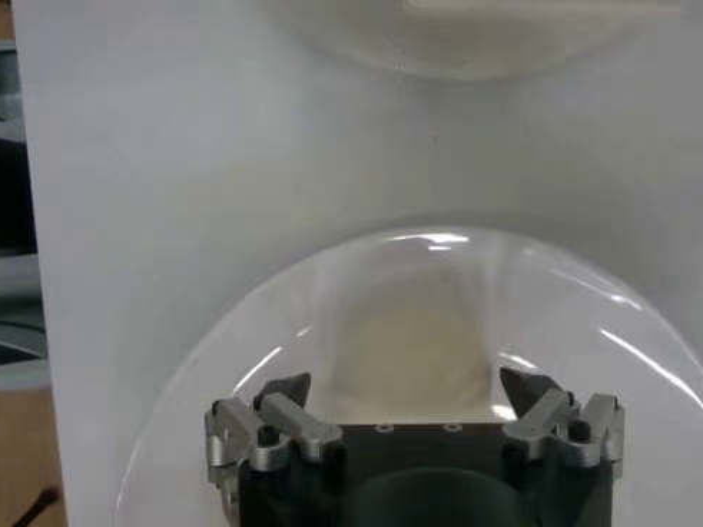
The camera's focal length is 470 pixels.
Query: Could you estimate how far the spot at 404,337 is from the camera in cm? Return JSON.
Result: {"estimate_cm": 23.8}
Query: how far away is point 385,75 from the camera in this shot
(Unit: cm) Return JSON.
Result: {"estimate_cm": 26.0}
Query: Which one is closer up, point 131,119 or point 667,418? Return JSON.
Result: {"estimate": "point 667,418"}
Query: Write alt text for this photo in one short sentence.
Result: A black and silver robot gripper is held over a shiny, pale round dish on a white surface.
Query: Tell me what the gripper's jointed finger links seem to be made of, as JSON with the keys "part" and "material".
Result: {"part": "finger links", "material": "metal"}
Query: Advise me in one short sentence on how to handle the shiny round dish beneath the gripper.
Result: Grip it gently by the rim and keep it level, since its glossy surface could be slippery.
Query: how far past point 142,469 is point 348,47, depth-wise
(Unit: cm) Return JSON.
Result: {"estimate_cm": 3.5}
